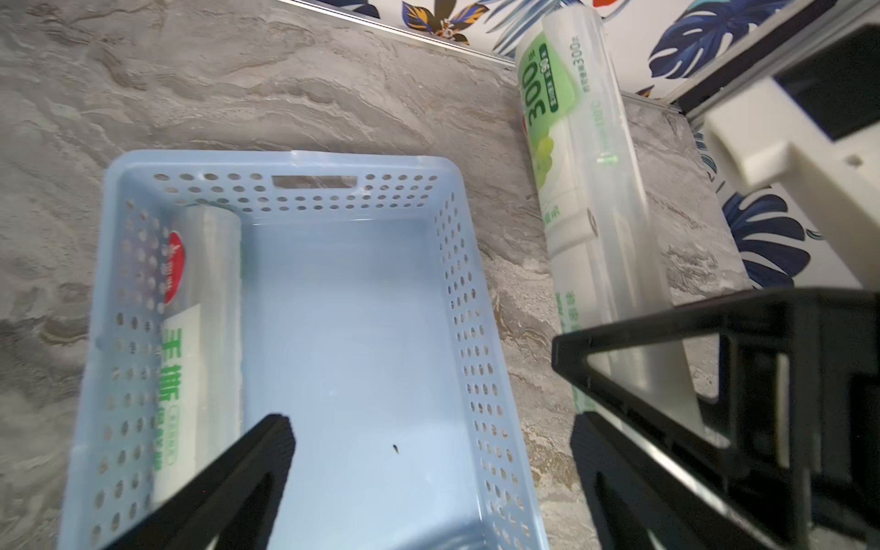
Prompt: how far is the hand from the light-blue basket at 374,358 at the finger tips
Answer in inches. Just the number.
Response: 7.8

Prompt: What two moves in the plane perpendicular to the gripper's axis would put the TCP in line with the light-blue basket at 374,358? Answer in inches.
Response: 2.1 to the left; 4.6 down

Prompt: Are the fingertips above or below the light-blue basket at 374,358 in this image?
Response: below

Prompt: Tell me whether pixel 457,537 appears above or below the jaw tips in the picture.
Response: below

